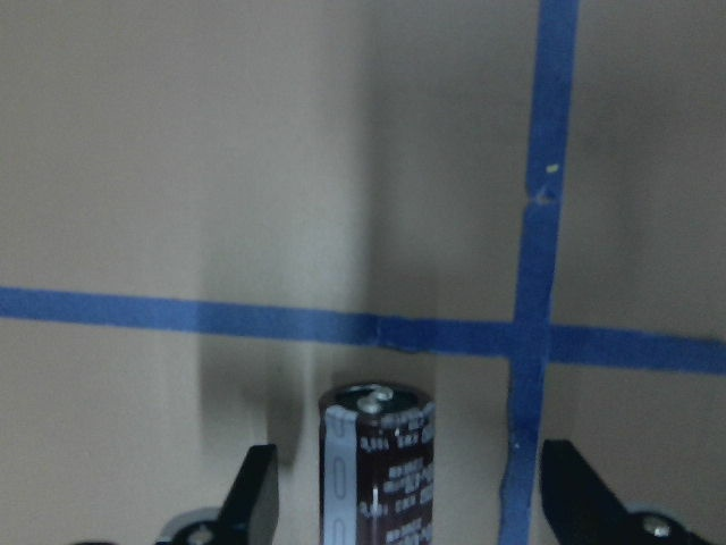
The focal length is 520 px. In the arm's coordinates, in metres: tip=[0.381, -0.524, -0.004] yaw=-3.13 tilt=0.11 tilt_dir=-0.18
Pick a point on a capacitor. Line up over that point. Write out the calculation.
Capacitor: at (377, 425)
Spot straight below the gripper: (406, 462)
Gap right in the picture: about -0.007 m
Gap up in the picture: about 0.022 m
Picture right, in the arm's axes = (cos(yaw), sin(yaw)) = (cos(-3.13), sin(-3.13)) = (-1.000, -0.012)
Picture up, in the arm's axes = (-sin(yaw), cos(yaw)) = (0.012, -1.000)
Move = gap right * picture right + gap up * picture up = -0.007 * (-1.000, -0.012) + 0.022 * (0.012, -1.000) = (0.007, -0.022) m
Target = tip + move = (0.381, -0.524) + (0.007, -0.022) = (0.388, -0.546) m
Distance to move = sqrt(0.007^2 + (-0.022)^2) = 0.023 m
Lined up to begin with (within 0.02 m)? 0.023 >= 0.02, so no
